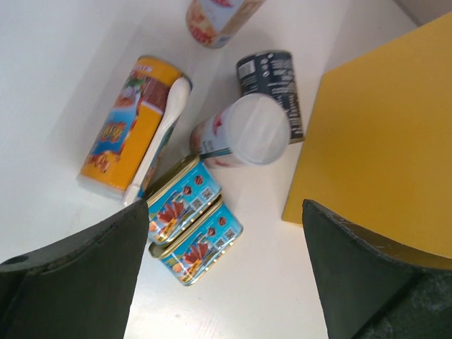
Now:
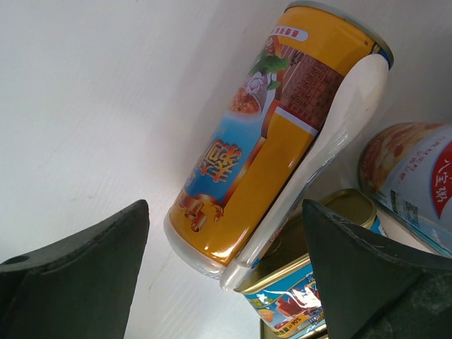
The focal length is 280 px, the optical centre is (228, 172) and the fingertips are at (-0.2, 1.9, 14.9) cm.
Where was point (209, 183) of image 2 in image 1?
[108, 144]
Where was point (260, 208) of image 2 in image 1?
[140, 152]
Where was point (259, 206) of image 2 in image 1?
[140, 151]
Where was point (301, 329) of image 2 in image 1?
[174, 229]
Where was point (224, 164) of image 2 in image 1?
[116, 133]
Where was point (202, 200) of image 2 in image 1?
[106, 153]
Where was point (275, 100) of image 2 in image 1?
[141, 98]
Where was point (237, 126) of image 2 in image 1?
[120, 113]
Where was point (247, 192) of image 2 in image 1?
[132, 144]
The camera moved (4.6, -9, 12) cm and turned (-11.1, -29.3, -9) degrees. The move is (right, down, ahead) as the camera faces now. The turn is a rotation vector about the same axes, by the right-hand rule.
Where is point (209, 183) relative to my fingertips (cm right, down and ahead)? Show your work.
In image 1: (108, 144)
Lens distortion: small
Corrected for the turn = (108, 144) rotated by (11.1, 29.3, 9) degrees = (266, 84)
Parallax in y = 84 - 183 = -99 px
Pixels from centre = 84 - 172 = -88 px
Depth = (focal length * move down - pixels from centre * move ahead) / parallax = (280 * (-9) - (-88) * 12) / (-99) = (-2520 - (-1056)) / (-99) = -1464 / (-99) = 14.8 cm
Right of the camera = (x - centre x) * depth / focal length = (209 - 228) * 14.8 / 280 = -1.0 cm
Down from the camera = (y - centre y) * depth / focal length = (183 - 172) * 14.8 / 280 = 0.6 cm
Offset = (right, down, depth) - fingertips = (-1.0, 0.6, 14.8) - (-0.2, 1.9, 14.9) = (-0.8, -1.3, -0.1) cm
Between the fingers? maybe
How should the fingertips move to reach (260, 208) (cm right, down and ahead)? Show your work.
In image 1: (140, 152)
Lens distortion: small
Corrected for the turn = (140, 152) rotated by (11.1, 29.3, 9) degrees = (295, 94)
Parallax in y = 94 - 208 = -114 px
Pixels from centre = 94 - 172 = -78 px
Depth = (focal length * move down - pixels from centre * move ahead) / parallax = (280 * (-9) - (-78) * 12) / (-114) = (-2520 - (-936)) / (-114) = -1584 / (-114) = 13.9 cm
Right of the camera = (x - centre x) * depth / focal length = (260 - 228) * 13.9 / 280 = 1.6 cm
Down from the camera = (y - centre y) * depth / focal length = (208 - 172) * 13.9 / 280 = 1.8 cm
Offset = (right, down, depth) - fingertips = (1.6, 1.8, 13.9) - (-0.2, 1.9, 14.9) = (1.8, -0.1, -1.0) cm
Between the fingers? yes
